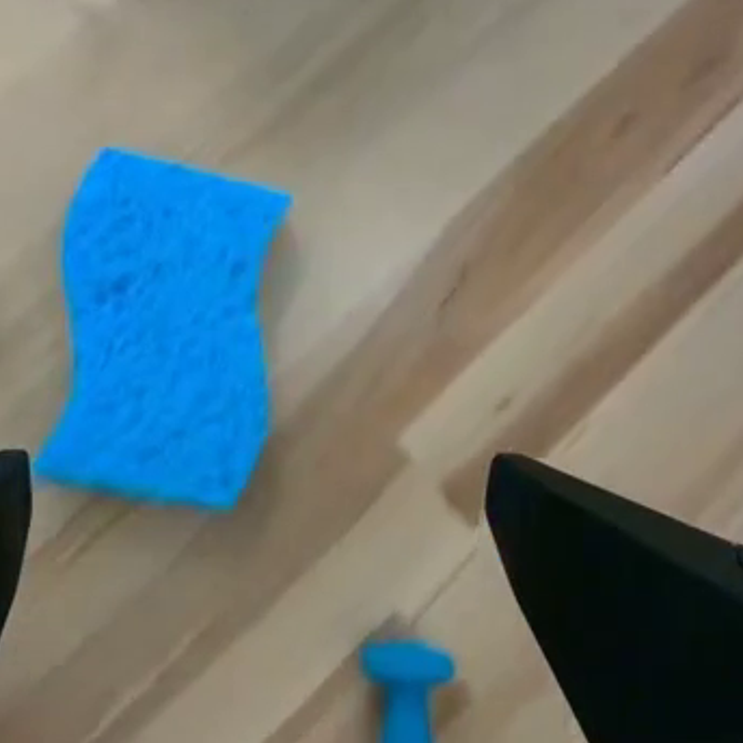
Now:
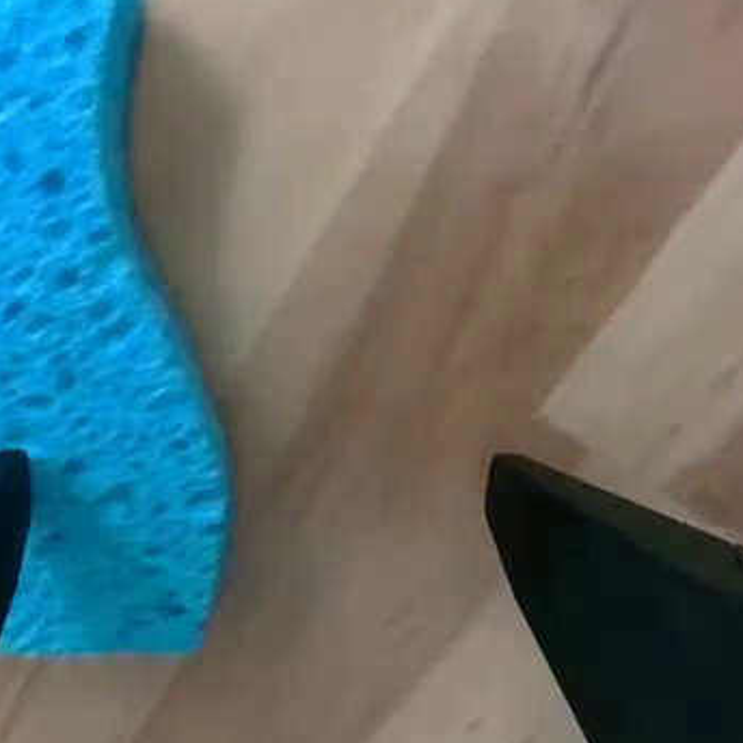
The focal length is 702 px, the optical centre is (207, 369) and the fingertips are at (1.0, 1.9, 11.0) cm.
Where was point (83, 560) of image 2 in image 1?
[191, 446]
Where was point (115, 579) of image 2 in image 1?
[204, 460]
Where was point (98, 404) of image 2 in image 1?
[224, 372]
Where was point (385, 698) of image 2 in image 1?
[297, 567]
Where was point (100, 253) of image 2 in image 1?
[246, 307]
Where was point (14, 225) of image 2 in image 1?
[212, 281]
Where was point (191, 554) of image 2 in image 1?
[244, 456]
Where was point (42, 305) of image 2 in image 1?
[213, 320]
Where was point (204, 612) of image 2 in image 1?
[241, 487]
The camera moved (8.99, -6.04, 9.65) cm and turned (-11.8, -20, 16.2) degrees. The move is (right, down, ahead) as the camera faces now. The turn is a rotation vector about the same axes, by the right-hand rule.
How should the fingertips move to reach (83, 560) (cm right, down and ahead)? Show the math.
In image 1: (191, 446)
Lens distortion: small
Corrected for the turn = (191, 446) rotated by (11.8, 20, -16.2) degrees = (445, 267)
Shift in x = 445 - 83 = 362 px
Pixels from centre = 445 - 207 = 238 px
Depth = (focal length * move right - pixels from centre * move ahead) / shift = (702 * 8.99 - 238 * 9.65) / 362 = (6310.98 - 2296.7) / 362 = 4014.28 / 362 = 11.1 cm
Right of the camera = (x - centre x) * depth / focal length = (83 - 207) * 11.1 / 702 = -2.0 cm
Down from the camera = (y - centre y) * depth / focal length = (560 - 369) * 11.1 / 702 = 3.0 cm
Offset = (right, down, depth) - fingertips = (-2.0, 3.0, 11.1) - (1.0, 1.9, 11.0) = (-3.0, 1.1, 0.1) cm
If I closed now, would that point be between the fingertips? maybe
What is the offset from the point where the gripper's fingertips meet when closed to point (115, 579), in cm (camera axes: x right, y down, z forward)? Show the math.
In image 1: (204, 460)
Lens distortion: small
Corrected for the turn = (204, 460) rotated by (11.8, 20, -16.2) degrees = (463, 277)
Shift in x = 463 - 115 = 348 px
Pixels from centre = 463 - 207 = 256 px
Depth = (focal length * move right - pixels from centre * move ahead) / shift = (702 * 8.99 - 256 * 9.65) / 348 = (6310.98 - 2470.4) / 348 = 3840.58 / 348 = 11.0 cm
Right of the camera = (x - centre x) * depth / focal length = (115 - 207) * 11.0 / 702 = -1.4 cm
Down from the camera = (y - centre y) * depth / focal length = (579 - 369) * 11.0 / 702 = 3.3 cm
Offset = (right, down, depth) - fingertips = (-1.4, 3.3, 11.0) - (1.0, 1.9, 11.0) = (-2.4, 1.4, 0.0) cm
If I closed now, would that point be between the fingertips? maybe
